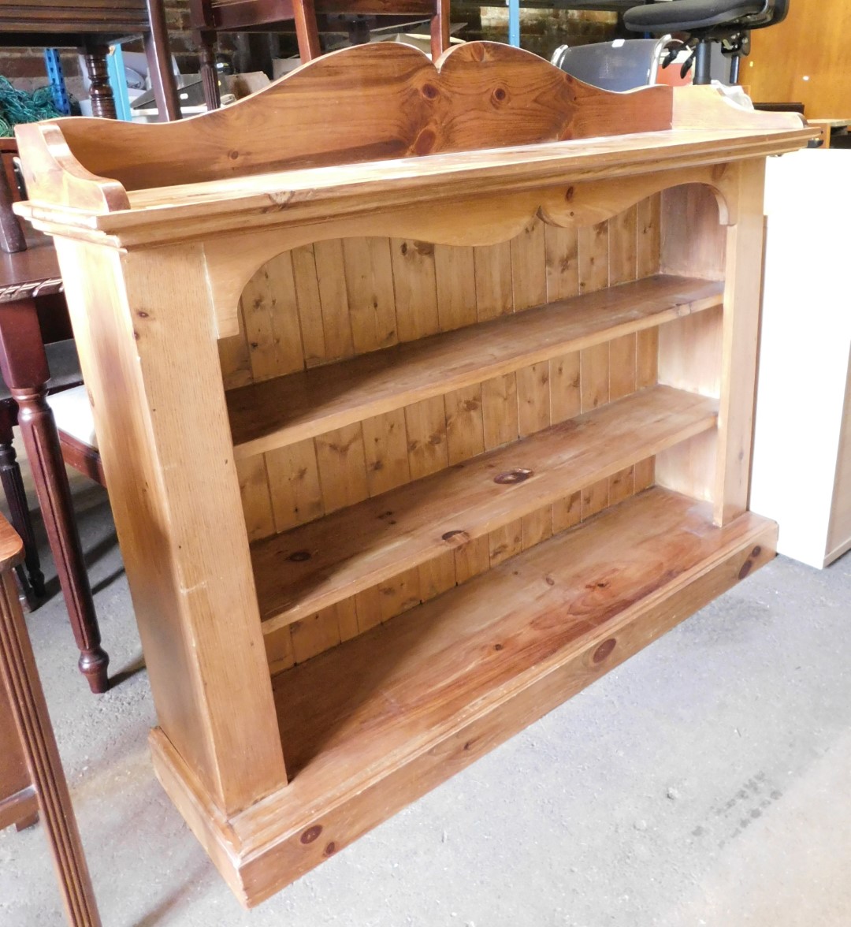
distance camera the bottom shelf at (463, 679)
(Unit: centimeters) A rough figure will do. It's roughly 243 centimeters from the lens.
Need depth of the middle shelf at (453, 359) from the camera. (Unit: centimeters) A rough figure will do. Its depth is about 236 centimeters.
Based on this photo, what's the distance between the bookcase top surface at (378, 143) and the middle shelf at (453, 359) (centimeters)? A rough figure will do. approx 40 centimeters
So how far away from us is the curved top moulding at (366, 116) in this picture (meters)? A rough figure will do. It's 2.16 meters away.
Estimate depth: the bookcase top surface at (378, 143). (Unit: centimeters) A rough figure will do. Around 219 centimeters.
